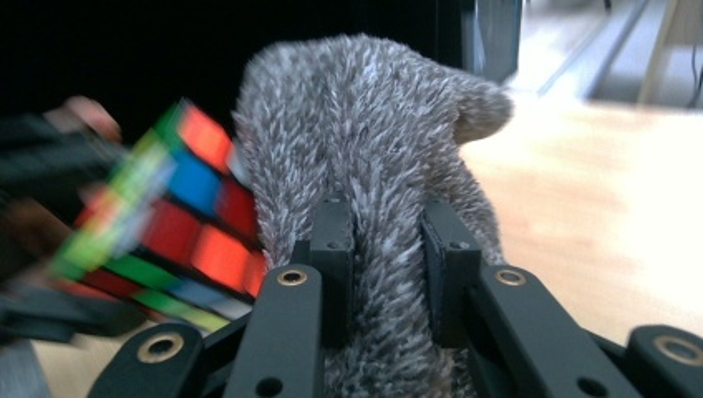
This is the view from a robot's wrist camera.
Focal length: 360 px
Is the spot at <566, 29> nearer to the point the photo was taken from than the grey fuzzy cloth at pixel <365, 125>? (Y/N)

N

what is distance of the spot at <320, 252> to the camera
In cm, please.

It's about 7.6 cm away.

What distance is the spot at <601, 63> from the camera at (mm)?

Depth: 1850 mm.

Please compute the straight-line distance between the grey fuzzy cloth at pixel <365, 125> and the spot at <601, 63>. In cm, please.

Around 227.3 cm, point to point.

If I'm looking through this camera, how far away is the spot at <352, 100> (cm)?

11.3 cm from the camera.

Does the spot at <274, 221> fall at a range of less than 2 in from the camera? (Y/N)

N

